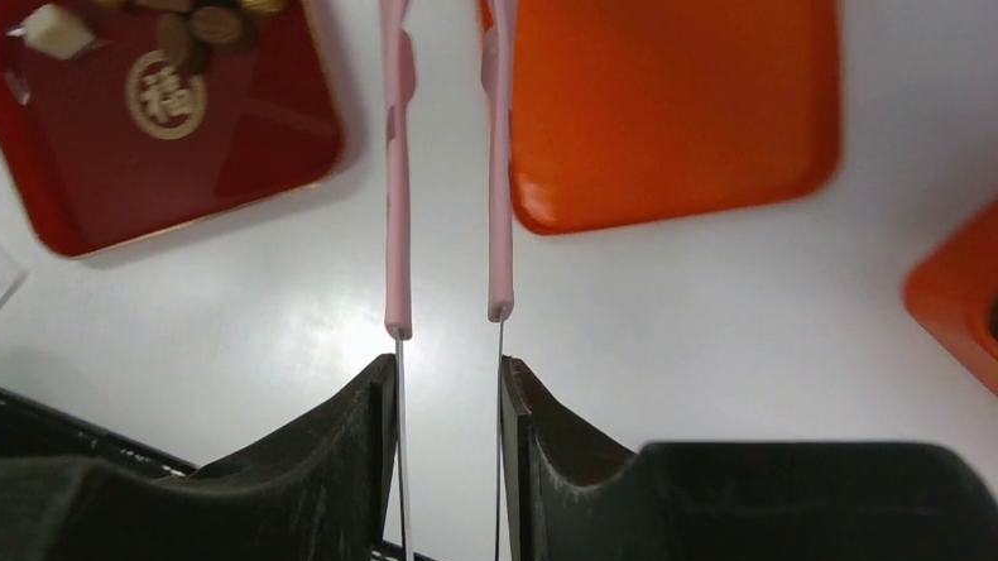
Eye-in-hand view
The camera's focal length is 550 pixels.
The gripper backs away from the cream cube @ x=58, y=37 by moving to the right.
In the image, the sideways direction toward the brown chocolate @ x=185, y=51 for the gripper is left.
In image coordinates, the red tray @ x=125, y=169 lies on the following side of the gripper: left.
